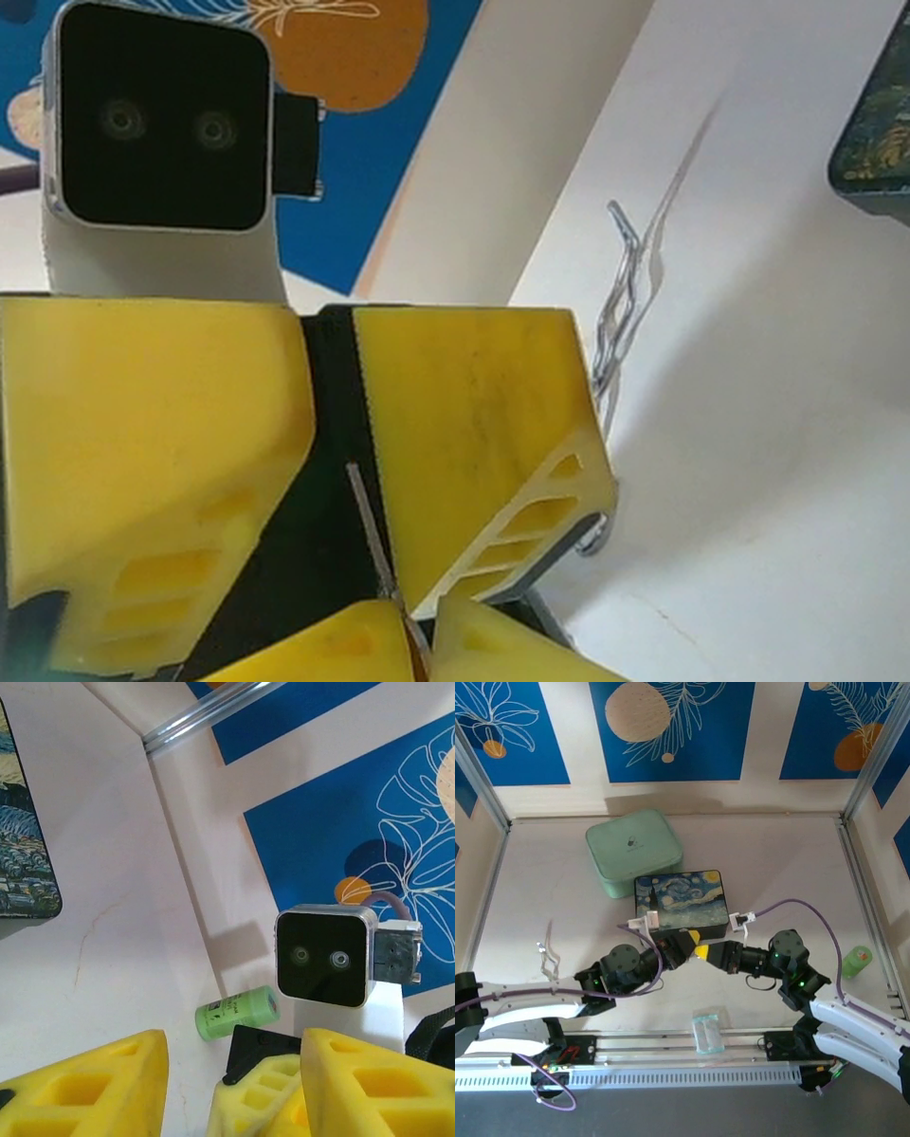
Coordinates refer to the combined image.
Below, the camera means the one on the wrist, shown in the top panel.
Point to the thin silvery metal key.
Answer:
(376, 542)

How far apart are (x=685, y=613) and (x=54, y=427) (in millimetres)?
330

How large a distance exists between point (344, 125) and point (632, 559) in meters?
0.471

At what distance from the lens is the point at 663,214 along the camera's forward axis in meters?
0.522

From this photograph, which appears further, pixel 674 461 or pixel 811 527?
pixel 674 461

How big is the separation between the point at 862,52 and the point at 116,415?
0.426m

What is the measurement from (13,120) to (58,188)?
1.973ft

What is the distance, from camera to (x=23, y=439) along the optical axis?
2.96 inches

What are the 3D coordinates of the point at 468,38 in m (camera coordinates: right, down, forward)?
(0.011, -0.272, 0.713)

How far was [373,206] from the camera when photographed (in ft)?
2.383

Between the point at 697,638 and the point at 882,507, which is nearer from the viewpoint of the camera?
the point at 882,507

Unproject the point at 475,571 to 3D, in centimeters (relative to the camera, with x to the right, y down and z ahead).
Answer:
(0.3, 3.6, 12.3)

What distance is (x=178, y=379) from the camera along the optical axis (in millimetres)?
75

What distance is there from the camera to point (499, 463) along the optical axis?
0.331 ft

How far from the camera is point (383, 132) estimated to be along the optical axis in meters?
0.715

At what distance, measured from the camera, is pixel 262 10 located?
2.200 feet

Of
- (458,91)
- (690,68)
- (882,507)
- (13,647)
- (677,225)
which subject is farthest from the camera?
(458,91)

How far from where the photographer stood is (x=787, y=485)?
0.328 m
